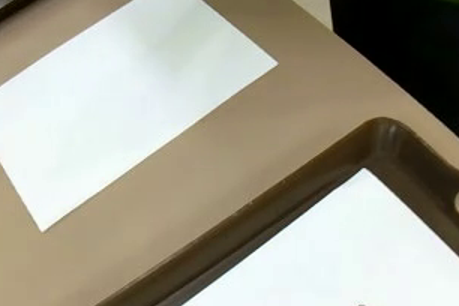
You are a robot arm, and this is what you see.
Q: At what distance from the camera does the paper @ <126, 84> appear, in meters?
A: 0.584 m, roughly.
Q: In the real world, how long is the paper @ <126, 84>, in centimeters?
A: I'd guess 29.8 cm.
